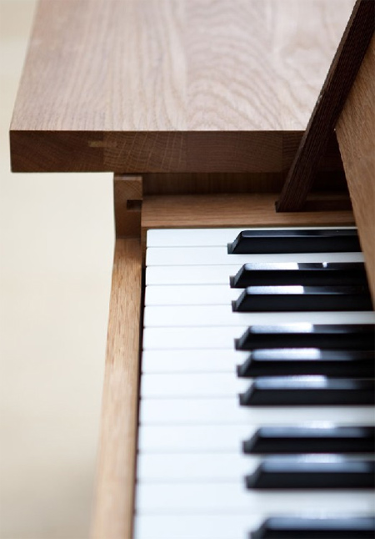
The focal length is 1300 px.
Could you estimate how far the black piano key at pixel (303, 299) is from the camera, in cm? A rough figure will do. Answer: 70 cm
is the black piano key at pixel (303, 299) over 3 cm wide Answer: no
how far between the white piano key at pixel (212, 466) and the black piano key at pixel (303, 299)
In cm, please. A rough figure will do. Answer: 12 cm
